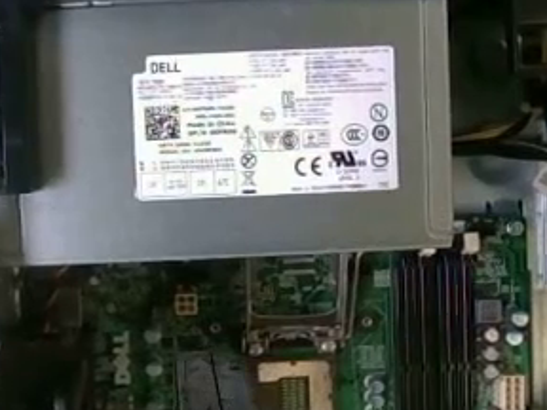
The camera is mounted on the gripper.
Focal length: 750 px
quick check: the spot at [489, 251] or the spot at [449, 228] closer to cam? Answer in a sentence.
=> Of the spot at [449, 228] and the spot at [489, 251], the one nearer the lens is the spot at [449, 228].
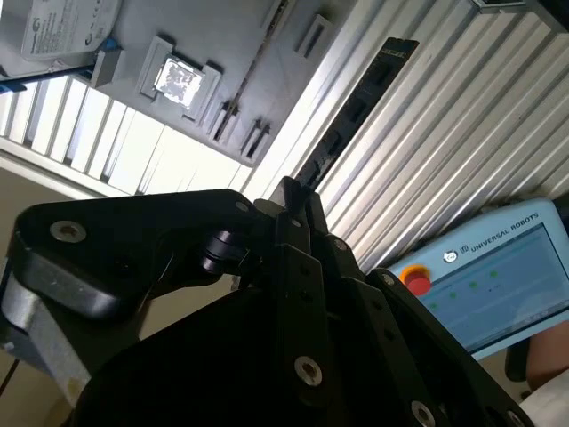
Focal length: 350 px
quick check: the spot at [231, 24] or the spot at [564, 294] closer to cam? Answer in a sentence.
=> Of the spot at [564, 294] and the spot at [231, 24], the one nearer the lens is the spot at [231, 24].
